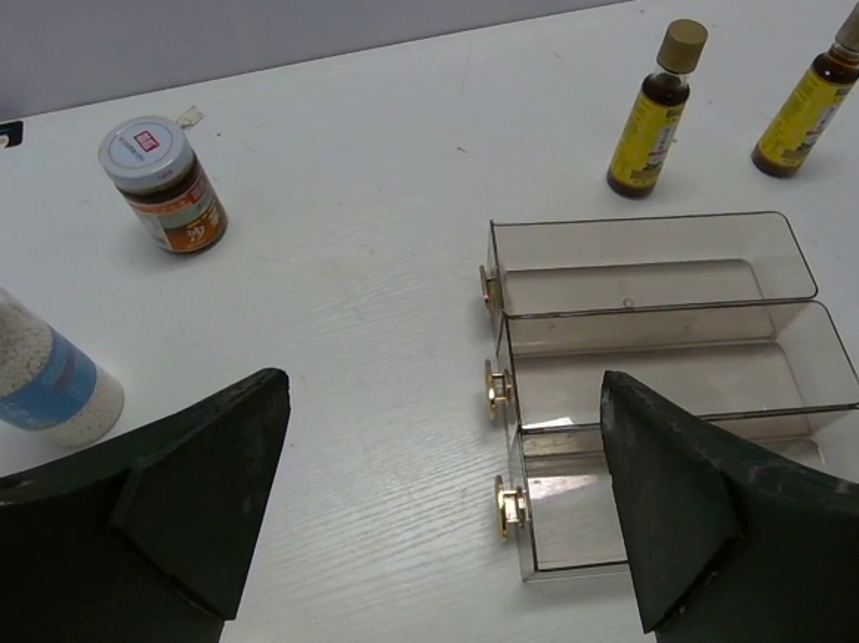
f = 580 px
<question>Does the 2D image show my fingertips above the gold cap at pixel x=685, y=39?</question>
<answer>No</answer>
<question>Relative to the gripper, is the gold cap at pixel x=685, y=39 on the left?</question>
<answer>No</answer>
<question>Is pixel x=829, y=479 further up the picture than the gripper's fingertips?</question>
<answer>No</answer>
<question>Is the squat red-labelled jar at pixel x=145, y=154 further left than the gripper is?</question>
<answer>Yes</answer>
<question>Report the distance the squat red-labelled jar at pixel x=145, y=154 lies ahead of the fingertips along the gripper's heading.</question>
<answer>26.9 cm</answer>
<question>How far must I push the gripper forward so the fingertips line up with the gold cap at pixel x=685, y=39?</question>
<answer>31.9 cm</answer>
